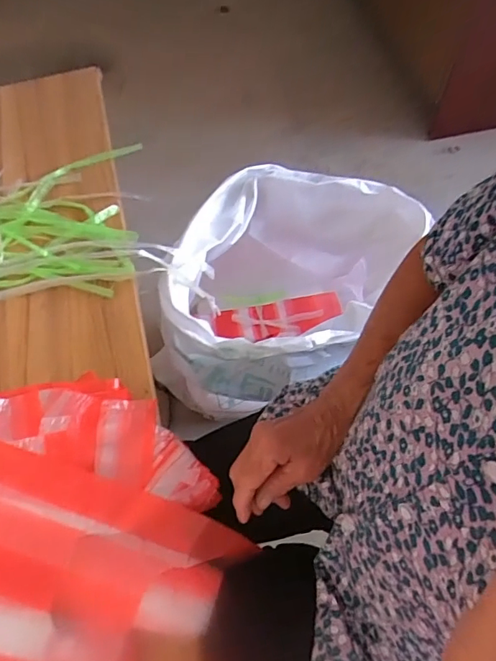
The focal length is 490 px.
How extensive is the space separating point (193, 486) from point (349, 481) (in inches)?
5.43

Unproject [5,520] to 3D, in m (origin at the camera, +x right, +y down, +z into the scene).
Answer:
(-0.193, 0.152, 0.386)

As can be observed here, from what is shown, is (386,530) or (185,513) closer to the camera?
(386,530)

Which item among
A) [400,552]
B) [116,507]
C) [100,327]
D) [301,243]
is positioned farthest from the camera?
[301,243]

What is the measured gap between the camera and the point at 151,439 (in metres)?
0.449

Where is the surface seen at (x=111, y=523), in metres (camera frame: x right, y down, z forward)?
(-0.113, 0.160, 0.403)

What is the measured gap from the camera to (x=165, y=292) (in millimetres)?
600

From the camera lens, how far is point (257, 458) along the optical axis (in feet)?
1.397

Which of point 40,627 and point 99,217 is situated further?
point 99,217

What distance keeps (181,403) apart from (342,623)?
22.58 inches

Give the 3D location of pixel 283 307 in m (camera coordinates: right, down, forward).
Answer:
(0.068, -0.043, 0.929)

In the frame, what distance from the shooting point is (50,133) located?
78.6cm

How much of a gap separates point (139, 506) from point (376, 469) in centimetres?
20.1

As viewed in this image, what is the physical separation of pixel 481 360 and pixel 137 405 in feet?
1.001

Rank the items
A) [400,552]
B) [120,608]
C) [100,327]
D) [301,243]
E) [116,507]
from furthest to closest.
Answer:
1. [301,243]
2. [100,327]
3. [116,507]
4. [120,608]
5. [400,552]

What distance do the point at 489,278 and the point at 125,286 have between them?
387mm

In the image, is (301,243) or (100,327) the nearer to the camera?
(100,327)

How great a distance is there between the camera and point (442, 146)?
110.9cm

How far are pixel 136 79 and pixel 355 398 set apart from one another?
1.194 metres

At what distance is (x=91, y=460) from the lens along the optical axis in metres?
0.428

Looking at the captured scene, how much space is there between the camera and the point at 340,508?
408 mm

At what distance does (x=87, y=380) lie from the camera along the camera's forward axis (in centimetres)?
49.1

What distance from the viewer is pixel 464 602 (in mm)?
274
